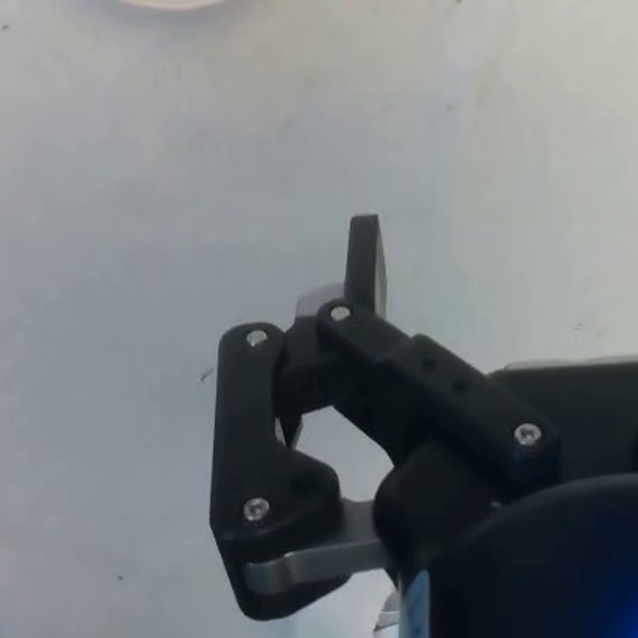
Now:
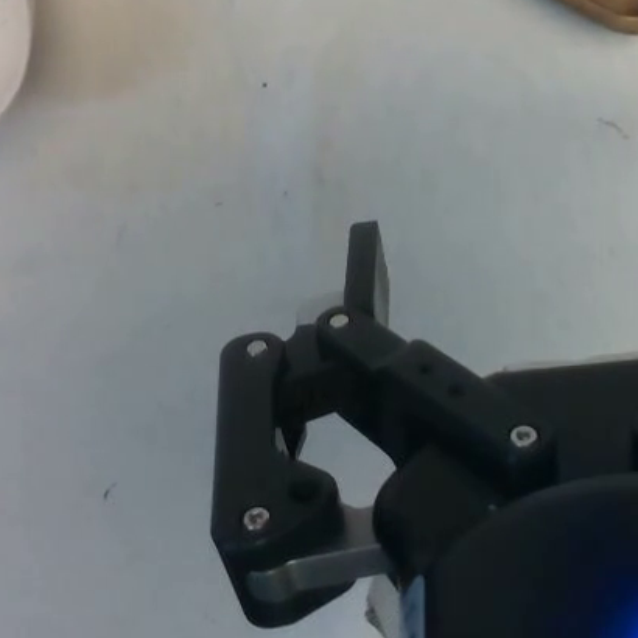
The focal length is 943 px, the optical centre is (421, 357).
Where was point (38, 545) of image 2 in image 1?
[124, 424]
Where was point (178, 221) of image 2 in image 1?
[343, 123]
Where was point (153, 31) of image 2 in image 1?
out of view
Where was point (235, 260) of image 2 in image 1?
[386, 168]
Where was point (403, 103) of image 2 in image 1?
[578, 39]
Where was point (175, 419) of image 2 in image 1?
[288, 315]
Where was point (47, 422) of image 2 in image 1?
[168, 302]
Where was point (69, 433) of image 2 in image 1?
[186, 316]
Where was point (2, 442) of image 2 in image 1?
[119, 317]
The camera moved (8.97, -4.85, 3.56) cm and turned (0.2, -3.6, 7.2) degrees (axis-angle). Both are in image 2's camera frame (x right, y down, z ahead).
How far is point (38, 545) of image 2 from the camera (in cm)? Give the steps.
Same point in image 1: (124, 424)
Lens distortion: small
With the camera's turn undone = (124, 424) rotated by (-0.2, 3.6, -7.2) degrees = (198, 459)
Parallax in x = 198 - 38 = 160 px
Pixels from centre = 198 - 421 = -223 px
Depth = (focal length * move right - pixels from centre * move ahead) / parallax = (943 * 8.97 - (-223) * 3.56) / 160 = (8458.71 - (-793.88)) / 160 = 9252.59 / 160 = 57.8 cm
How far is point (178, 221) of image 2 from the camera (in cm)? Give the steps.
Same point in image 1: (343, 123)
Lens distortion: small
With the camera's turn undone = (343, 123) rotated by (-0.2, 3.6, -7.2) degrees = (374, 135)
Parallax in x = 374 - 178 = 196 px
Pixels from centre = 374 - 421 = -47 px
Depth = (focal length * move right - pixels from centre * move ahead) / parallax = (943 * 8.97 - (-47) * 3.56) / 196 = (8458.71 - (-167.32)) / 196 = 8626.03 / 196 = 44.0 cm
